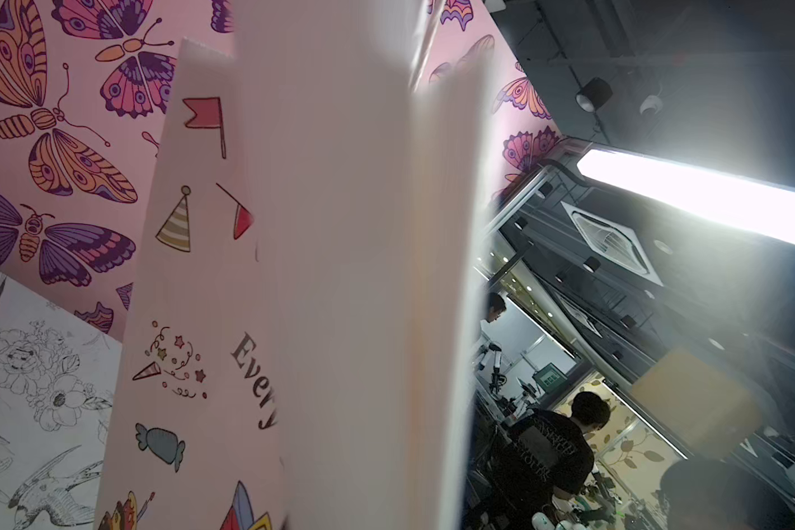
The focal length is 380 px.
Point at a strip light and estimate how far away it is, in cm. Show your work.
Location: (768, 207)
Edge pixels: (739, 228), (753, 180)
Size in pixels = √((753 - 739)² + (228 - 180)²) = 50 px
True size ≈ 6.6 cm
Distance = focal length · true size / size in pixels = 380 · 6.6 / 50 = 50.2 cm
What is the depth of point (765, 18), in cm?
162.0
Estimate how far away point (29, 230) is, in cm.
65.5
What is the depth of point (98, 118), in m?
0.622
